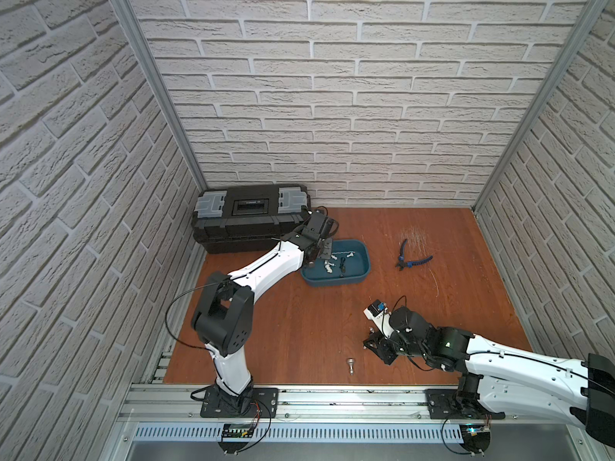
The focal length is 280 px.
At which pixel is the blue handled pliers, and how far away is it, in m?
(401, 264), 1.032 m
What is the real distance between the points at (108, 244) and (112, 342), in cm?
25.0
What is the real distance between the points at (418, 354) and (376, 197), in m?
0.746
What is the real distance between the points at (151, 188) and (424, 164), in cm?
96.8
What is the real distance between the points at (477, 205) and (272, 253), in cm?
101.6
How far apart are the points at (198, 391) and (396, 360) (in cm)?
52.0
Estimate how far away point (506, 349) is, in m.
0.524
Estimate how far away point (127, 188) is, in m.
0.744
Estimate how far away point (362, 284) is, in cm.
99.6
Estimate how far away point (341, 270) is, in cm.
101.8
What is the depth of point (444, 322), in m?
0.910
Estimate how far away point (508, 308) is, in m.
0.938
